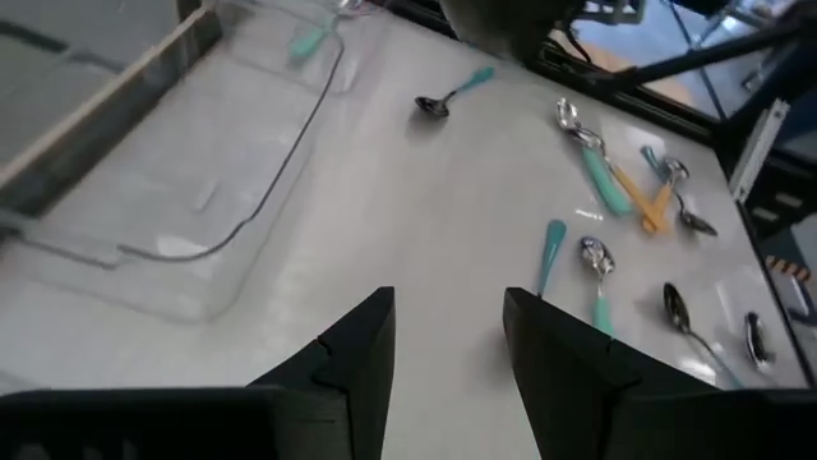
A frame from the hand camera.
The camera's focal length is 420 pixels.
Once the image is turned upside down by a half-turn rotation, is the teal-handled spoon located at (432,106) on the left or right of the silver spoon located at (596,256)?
right
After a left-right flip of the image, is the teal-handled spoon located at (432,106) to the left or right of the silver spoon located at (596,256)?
right
